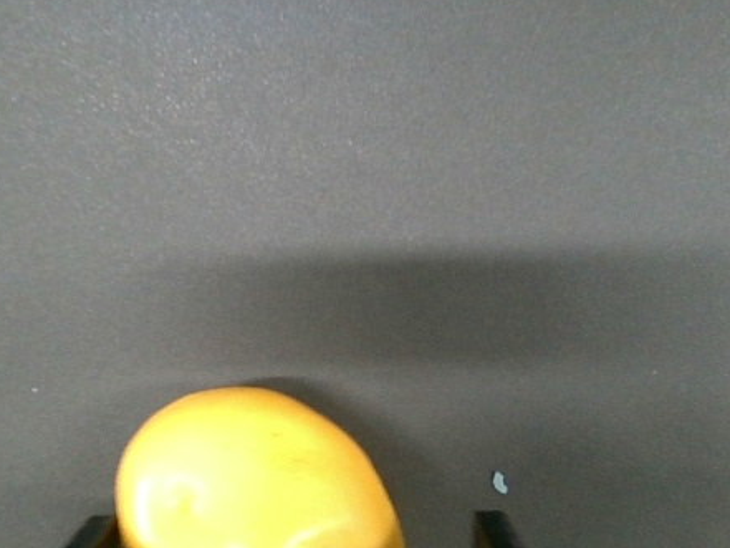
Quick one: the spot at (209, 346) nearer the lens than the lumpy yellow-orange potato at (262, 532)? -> No
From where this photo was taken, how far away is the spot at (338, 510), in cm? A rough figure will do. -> 12cm
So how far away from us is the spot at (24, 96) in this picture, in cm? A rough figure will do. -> 15cm
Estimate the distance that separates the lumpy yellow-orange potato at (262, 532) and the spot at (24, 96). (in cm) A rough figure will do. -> 12cm
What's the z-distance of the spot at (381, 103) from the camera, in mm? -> 157mm
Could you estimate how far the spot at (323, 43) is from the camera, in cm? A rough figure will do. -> 15cm
